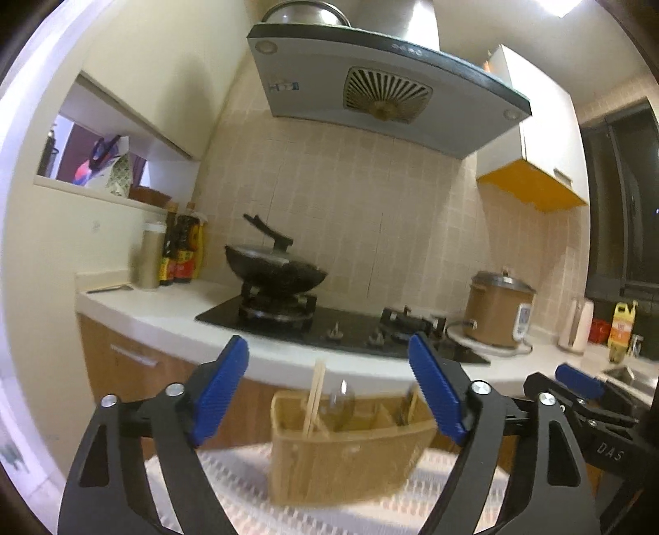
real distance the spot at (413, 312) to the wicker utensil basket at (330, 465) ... 88cm
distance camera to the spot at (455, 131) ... 79cm
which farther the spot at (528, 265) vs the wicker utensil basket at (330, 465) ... The spot at (528, 265)
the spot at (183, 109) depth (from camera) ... 66cm
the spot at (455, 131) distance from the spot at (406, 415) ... 98cm
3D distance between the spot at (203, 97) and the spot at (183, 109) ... 14cm
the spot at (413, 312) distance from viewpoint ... 101cm
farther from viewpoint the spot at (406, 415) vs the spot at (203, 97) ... The spot at (203, 97)
